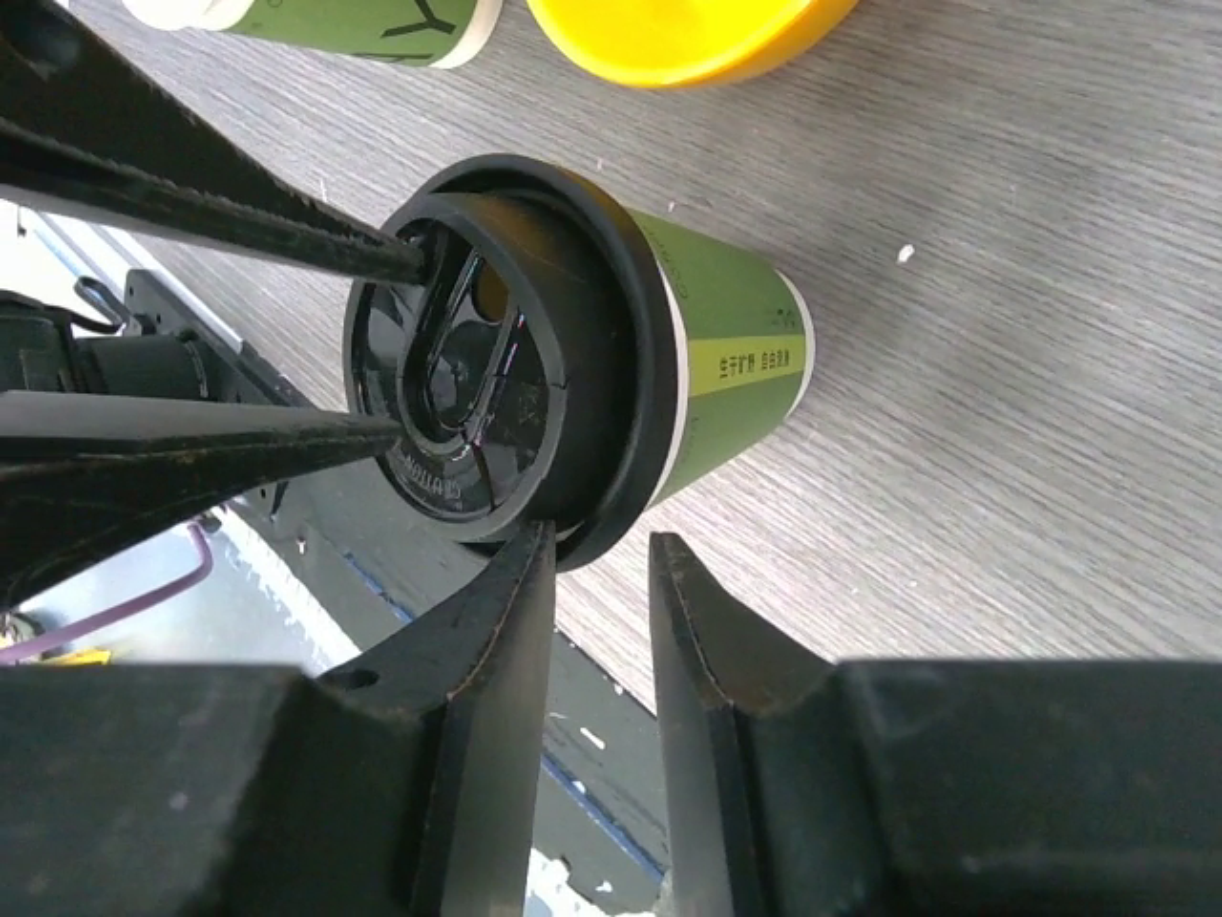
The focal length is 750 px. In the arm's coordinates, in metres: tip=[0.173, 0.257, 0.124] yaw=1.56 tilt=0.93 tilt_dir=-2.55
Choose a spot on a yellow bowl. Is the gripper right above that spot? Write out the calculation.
Yellow bowl: pixel (634, 42)
Spot straight below the gripper: (600, 547)
Offset right in the picture: about -0.035 m (measured in the arm's xy plane; from this camera angle, the point appears right of the landing spot)
Offset up in the picture: about 0.121 m
Picture right, in the arm's axes = (cos(yaw), sin(yaw)) = (cos(1.56), sin(1.56)) = (0.011, 1.000)
Picture up, in the arm's axes = (-sin(yaw), cos(yaw)) = (-1.000, 0.011)
Move = offset right * picture right + offset up * picture up = -0.035 * (0.011, 1.000) + 0.121 * (-1.000, 0.011) = (-0.121, -0.034) m
Goal = tip + move = (0.173, 0.257) + (-0.121, -0.034) = (0.052, 0.223) m
Length of the move = sqrt((-0.121)^2 + (-0.034)^2) = 0.126 m
Lined up (within 0.02 m)? 0.126 >= 0.02, so no
